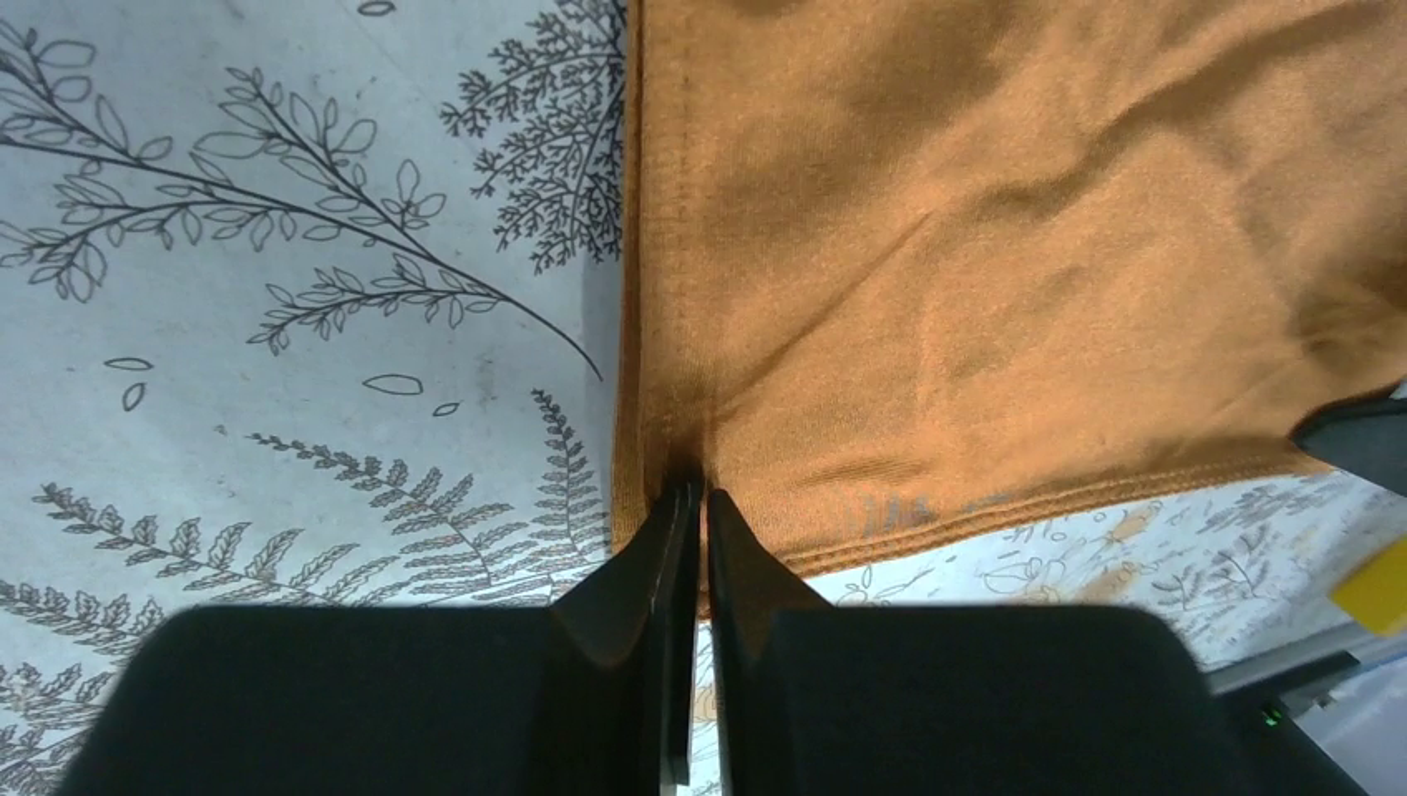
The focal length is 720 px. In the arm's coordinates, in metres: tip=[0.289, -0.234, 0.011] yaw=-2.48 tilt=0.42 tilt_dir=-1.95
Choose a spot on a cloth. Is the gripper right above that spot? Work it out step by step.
Cloth: pixel (1017, 232)
Going straight down, the gripper lands at: (694, 492)
Error right in the image ≈ 0.065 m
Error up in the image ≈ 0.049 m
Image right, in the arm's axes = (cos(yaw), sin(yaw)) = (cos(-2.48), sin(-2.48)) = (-0.789, -0.614)
Image up, in the arm's axes = (-sin(yaw), cos(yaw)) = (0.614, -0.789)
Move = error right * image right + error up * image up = 0.065 * (-0.789, -0.614) + 0.049 * (0.614, -0.789) = (-0.021, -0.079) m
Goal = tip + move = (0.289, -0.234) + (-0.021, -0.079) = (0.268, -0.313) m
Length of the move = sqrt((-0.021)^2 + (-0.079)^2) = 0.082 m
Lined up (within 0.02 m)? 0.082 >= 0.02, so no
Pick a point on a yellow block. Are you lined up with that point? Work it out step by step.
Yellow block: pixel (1369, 596)
Going straight down, the gripper lands at: (694, 492)
Error right in the image ≈ 0.364 m
Error up in the image ≈ -0.193 m
Image right, in the arm's axes = (cos(yaw), sin(yaw)) = (cos(-2.48), sin(-2.48)) = (-0.789, -0.614)
Image up, in the arm's axes = (-sin(yaw), cos(yaw)) = (0.614, -0.789)
Move = error right * image right + error up * image up = 0.364 * (-0.789, -0.614) + (-0.193) * (0.614, -0.789) = (-0.406, -0.071) m
Goal = tip + move = (0.289, -0.234) + (-0.406, -0.071) = (-0.117, -0.305) m
Length of the move = sqrt((-0.406)^2 + (-0.071)^2) = 0.412 m
Lined up (within 0.02 m)? 0.412 >= 0.02, so no
